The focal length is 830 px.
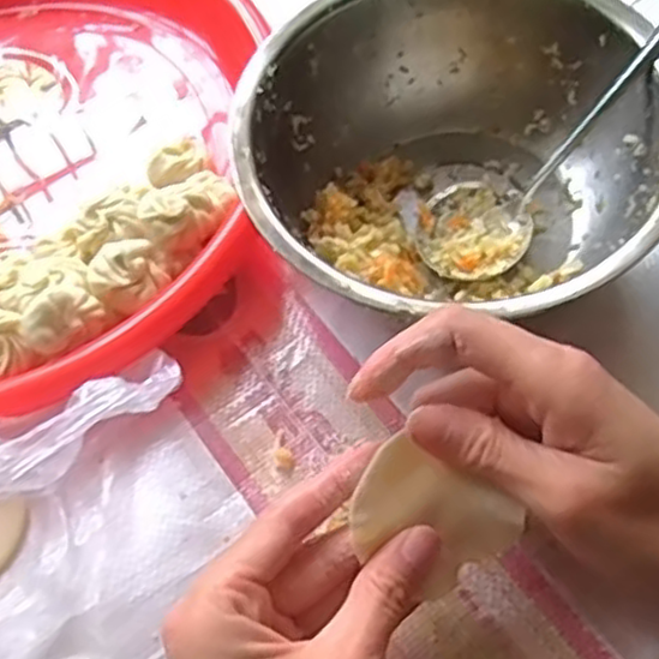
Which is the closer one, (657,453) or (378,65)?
(657,453)

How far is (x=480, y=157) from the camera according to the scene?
1.382 feet

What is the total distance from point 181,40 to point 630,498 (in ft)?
1.16

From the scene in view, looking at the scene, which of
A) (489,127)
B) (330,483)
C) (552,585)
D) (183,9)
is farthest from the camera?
(183,9)

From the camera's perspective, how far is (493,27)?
0.40 metres

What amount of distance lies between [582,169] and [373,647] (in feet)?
0.82

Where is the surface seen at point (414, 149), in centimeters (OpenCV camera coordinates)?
(4.4, -9.3, 42.9)

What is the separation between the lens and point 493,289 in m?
0.38

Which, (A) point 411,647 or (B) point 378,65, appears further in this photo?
(B) point 378,65

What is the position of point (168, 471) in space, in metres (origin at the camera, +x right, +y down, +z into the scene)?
(-0.067, 0.060, 0.357)

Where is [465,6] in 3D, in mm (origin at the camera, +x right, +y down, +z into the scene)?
(65, -154, 393)

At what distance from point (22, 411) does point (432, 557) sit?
0.18 meters

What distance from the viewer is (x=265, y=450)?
1.162ft

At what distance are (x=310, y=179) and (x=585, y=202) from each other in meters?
0.13

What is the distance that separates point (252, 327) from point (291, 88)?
11.1 centimetres

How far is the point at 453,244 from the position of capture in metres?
0.38

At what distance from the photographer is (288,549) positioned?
27.5 cm

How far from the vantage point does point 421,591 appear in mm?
285

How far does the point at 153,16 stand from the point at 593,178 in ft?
0.87

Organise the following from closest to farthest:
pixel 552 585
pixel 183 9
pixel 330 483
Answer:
pixel 330 483 → pixel 552 585 → pixel 183 9

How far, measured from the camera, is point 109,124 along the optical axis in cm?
45.1

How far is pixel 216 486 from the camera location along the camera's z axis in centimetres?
35.1

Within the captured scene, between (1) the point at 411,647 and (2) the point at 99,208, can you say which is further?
(2) the point at 99,208
